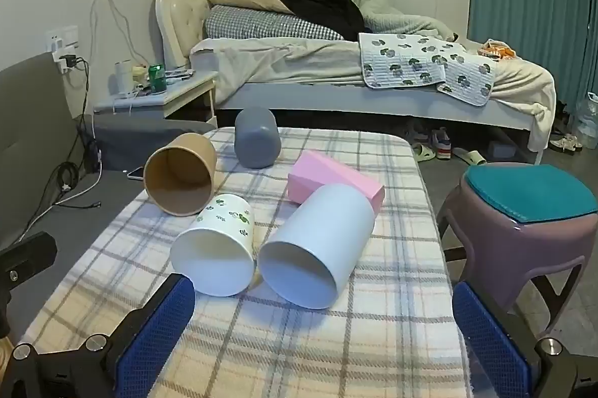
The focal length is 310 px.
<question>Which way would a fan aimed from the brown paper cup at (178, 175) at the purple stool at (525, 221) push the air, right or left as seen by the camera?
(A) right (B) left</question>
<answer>A</answer>
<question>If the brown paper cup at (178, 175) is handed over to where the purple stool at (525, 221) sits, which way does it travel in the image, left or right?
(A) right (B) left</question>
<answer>A</answer>
